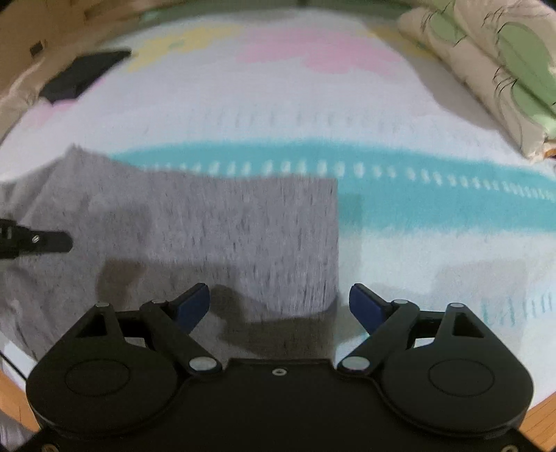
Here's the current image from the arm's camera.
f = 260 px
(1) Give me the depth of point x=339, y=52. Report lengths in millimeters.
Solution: 401 millimeters
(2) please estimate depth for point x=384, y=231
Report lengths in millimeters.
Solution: 191 millimeters
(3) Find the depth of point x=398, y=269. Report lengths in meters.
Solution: 0.18 meters
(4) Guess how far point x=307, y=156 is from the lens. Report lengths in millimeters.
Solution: 233 millimeters
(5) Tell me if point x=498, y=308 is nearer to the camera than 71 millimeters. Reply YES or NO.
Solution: NO
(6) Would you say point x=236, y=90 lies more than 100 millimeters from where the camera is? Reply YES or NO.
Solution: YES
